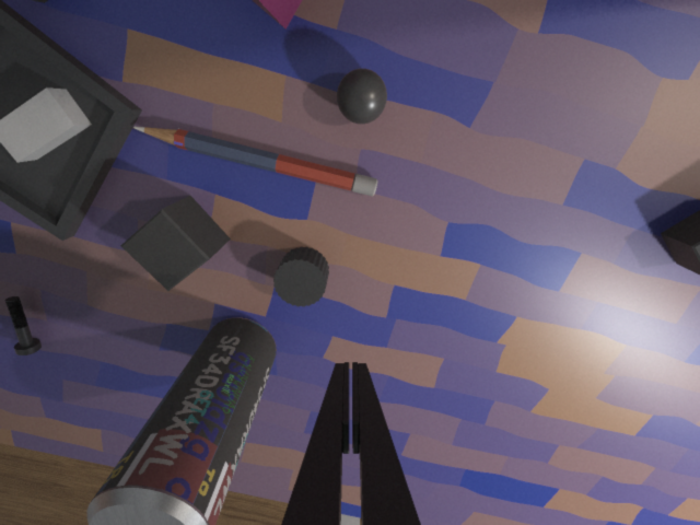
Operator: Farther one, the block at (42, 125) or the can at (191, 434)?
1) the can 2) the block
Robot: 2
Operator: How far back from the lens is the cube at (176, 242)?
1) 197 mm 2) 131 mm
Robot: 1
Operator: what depth is the ball at (361, 95) at
1) 173 mm 2) 258 mm
Robot: 1
Operator: Find which of the bolt at (22, 328) and the cap at (302, 277) lies farther from the camera.
1) the cap 2) the bolt
Robot: 2
Operator: What's the depth to the pencil at (265, 160)?
1) 203 mm 2) 112 mm
Robot: 1
